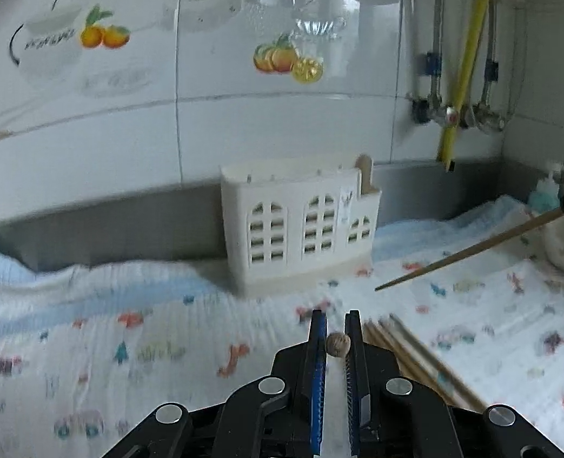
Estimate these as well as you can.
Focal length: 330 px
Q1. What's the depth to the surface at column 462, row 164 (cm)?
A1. 55.2 cm

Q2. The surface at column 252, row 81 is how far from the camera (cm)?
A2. 40.2 cm

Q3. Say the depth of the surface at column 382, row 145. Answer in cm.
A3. 50.7 cm

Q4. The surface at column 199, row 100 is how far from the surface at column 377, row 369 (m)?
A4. 0.390 m

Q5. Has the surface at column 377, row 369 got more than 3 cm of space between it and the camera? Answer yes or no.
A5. yes

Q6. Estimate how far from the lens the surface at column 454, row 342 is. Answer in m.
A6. 0.297 m

